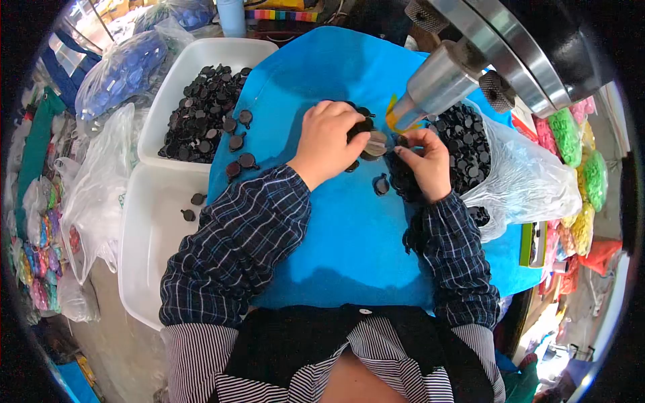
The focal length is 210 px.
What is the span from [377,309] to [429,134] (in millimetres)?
278

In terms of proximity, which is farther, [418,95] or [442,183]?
[442,183]

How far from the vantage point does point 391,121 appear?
8.98 inches

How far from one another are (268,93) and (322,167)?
18.5 cm

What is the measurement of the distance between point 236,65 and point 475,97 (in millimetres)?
618

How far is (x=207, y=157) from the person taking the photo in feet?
1.139

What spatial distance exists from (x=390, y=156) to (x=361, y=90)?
0.132 m

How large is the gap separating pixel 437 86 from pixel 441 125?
27.8 cm

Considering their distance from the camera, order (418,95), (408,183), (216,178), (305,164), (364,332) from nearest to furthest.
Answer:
1. (418,95)
2. (364,332)
3. (305,164)
4. (216,178)
5. (408,183)

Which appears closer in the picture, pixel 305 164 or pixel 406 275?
pixel 305 164

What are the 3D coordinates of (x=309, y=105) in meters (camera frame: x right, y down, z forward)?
(-0.021, -0.170, 0.325)

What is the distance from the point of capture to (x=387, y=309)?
0.917ft

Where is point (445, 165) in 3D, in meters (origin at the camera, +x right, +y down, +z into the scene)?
(0.185, -0.058, 0.264)

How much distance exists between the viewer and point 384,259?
1.023 ft

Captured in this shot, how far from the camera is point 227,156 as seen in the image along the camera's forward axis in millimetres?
303

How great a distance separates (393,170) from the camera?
13.38 inches

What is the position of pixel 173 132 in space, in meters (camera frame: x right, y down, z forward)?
(-0.318, -0.155, 0.341)

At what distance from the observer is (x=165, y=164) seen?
13.07 inches

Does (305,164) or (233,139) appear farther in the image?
(233,139)

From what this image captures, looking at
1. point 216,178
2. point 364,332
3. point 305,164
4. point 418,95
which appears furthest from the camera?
point 216,178

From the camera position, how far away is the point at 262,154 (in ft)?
1.031

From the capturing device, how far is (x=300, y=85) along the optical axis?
1.040 ft

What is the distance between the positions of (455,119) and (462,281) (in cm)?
33.5
